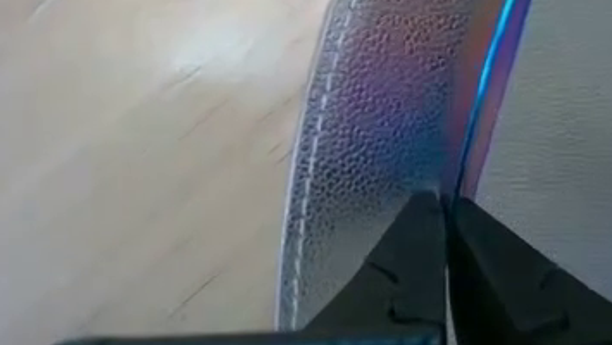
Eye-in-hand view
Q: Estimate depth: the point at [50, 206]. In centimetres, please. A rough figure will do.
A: about 10 cm
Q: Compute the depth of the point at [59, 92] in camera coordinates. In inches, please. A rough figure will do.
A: about 4 in
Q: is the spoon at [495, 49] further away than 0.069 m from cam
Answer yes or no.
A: yes
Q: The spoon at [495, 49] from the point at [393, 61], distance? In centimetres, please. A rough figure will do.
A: about 3 cm
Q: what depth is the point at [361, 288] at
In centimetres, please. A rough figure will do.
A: about 7 cm
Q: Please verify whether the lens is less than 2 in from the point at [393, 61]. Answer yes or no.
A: no
